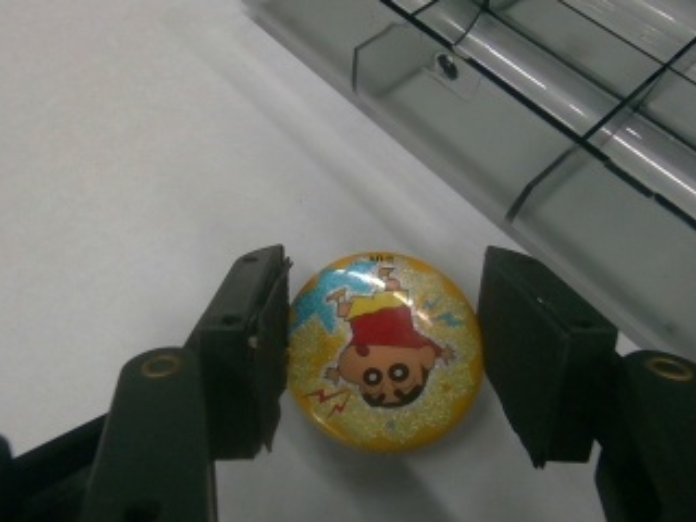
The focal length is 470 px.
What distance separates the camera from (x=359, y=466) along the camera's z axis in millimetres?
106

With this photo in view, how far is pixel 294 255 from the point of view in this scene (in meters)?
0.13

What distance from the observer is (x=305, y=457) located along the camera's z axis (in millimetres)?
106

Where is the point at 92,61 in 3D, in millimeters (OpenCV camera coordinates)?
(-87, -68, 157)

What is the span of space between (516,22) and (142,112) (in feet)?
0.43

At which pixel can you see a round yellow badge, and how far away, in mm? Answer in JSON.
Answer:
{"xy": [383, 351], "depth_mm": 86}

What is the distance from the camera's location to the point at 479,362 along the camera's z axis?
8.9 centimetres

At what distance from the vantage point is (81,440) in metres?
0.06

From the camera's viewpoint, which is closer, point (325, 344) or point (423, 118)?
point (325, 344)

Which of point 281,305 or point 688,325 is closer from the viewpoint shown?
point 281,305

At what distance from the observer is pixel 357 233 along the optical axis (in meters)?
0.13

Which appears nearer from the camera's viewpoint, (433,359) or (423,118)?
(433,359)

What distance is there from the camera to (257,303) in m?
0.08

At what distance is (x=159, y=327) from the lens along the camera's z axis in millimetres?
118

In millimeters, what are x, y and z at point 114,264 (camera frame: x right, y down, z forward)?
(-63, 1, 125)

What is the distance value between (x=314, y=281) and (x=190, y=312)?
0.140 ft

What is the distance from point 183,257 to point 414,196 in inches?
2.65

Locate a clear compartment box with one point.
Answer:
(638, 164)

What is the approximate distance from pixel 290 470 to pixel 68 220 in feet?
0.30
